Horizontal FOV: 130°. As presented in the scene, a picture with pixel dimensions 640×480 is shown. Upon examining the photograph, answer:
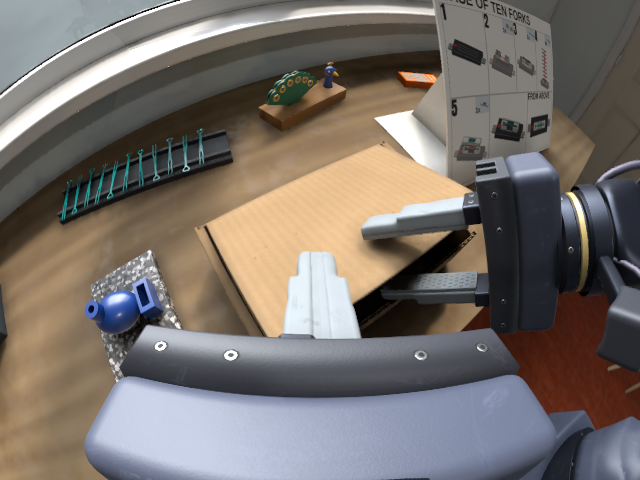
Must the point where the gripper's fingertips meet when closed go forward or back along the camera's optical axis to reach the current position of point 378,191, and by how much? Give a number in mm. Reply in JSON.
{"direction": "forward", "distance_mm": 86}

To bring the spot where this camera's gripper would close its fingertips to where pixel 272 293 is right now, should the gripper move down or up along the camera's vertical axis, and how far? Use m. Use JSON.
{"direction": "down", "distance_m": 0.020}

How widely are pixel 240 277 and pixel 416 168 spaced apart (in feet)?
0.655

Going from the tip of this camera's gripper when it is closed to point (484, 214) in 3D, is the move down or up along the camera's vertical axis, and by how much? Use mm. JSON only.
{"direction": "up", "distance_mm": 29}

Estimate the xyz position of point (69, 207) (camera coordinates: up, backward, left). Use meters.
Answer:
(0.051, -0.314, 0.391)

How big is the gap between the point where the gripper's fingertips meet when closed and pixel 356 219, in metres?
0.076

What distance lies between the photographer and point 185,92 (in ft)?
1.482

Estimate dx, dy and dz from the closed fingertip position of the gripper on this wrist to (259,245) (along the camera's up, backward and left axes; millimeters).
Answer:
(11, -55, 45)

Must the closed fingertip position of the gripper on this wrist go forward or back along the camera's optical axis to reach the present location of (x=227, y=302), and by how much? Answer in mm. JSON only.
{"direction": "forward", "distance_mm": 125}

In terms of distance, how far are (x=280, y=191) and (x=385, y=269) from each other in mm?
136

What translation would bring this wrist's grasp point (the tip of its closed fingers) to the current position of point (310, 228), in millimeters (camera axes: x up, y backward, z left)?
(25, -61, 5)

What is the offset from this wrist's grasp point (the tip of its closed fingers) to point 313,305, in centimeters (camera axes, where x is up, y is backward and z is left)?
(-1.1, 5.2, 0.0)

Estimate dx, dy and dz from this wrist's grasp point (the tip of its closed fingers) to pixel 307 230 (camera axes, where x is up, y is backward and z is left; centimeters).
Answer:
(2.3, -6.0, 0.7)

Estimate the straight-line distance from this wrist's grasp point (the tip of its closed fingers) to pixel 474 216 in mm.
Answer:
99

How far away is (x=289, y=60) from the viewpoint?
528 mm

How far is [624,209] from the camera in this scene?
3.54 inches

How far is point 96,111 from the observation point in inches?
13.98

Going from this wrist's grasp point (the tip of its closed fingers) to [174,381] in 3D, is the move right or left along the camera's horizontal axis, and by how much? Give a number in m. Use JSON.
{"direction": "left", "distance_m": 0.033}

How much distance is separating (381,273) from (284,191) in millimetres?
133

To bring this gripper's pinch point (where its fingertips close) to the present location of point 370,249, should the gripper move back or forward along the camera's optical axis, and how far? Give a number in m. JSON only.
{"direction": "forward", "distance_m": 0.036}
